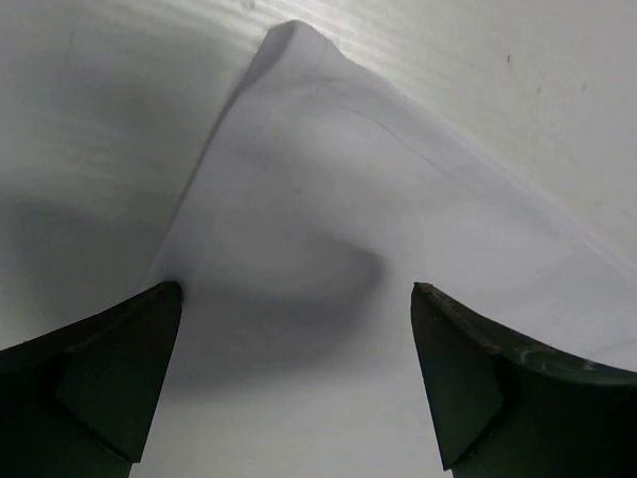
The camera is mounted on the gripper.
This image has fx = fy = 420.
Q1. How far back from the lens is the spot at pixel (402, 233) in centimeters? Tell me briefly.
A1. Looks like 16.8cm.

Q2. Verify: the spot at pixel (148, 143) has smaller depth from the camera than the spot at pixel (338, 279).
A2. yes

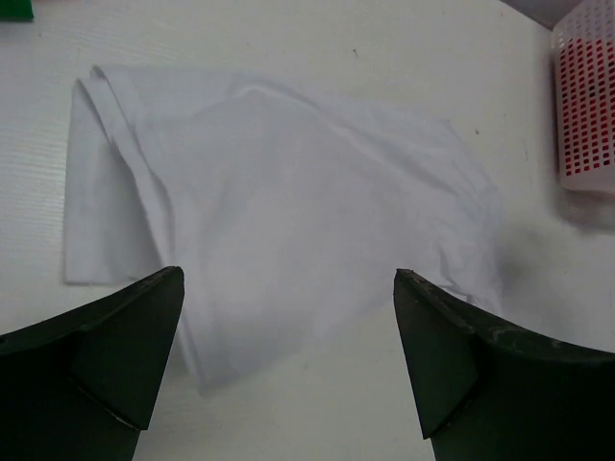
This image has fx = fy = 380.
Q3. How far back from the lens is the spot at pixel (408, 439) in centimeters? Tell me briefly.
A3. Looks like 39.5cm.

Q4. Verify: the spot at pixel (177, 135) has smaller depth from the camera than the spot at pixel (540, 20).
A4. yes

